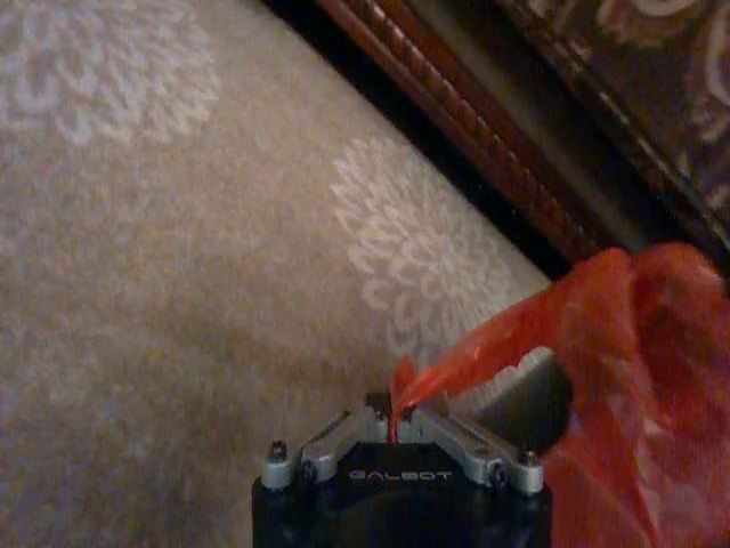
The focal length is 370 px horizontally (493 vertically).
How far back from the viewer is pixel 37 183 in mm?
287

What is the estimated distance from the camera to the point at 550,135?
0.67 m

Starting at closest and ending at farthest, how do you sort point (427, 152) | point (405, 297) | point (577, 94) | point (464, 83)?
point (405, 297)
point (577, 94)
point (464, 83)
point (427, 152)

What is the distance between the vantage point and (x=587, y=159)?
0.68 metres

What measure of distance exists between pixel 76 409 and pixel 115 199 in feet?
0.48

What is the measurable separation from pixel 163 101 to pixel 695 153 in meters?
0.74

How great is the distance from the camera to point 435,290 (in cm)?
55.5

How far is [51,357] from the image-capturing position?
9.46 inches

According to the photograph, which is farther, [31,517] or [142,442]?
[142,442]

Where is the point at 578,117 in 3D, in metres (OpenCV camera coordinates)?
(0.364, -0.210, 0.646)

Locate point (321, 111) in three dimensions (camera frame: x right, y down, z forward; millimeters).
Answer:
(-79, -199, 593)

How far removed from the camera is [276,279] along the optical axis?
15.18 inches

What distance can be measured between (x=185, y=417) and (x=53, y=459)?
7.5cm

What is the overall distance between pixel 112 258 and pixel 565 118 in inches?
26.92

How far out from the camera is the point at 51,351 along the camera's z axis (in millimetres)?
242

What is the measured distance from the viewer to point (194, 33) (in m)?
0.49

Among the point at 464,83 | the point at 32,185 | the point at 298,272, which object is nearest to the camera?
the point at 32,185

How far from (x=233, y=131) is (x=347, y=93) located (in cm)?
28.2

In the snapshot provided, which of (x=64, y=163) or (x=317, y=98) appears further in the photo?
(x=317, y=98)

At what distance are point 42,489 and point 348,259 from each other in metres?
0.32

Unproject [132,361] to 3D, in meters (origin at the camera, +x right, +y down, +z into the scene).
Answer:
(-0.174, 0.046, 0.269)

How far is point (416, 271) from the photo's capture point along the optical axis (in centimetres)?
54.8

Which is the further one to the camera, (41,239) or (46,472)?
(41,239)
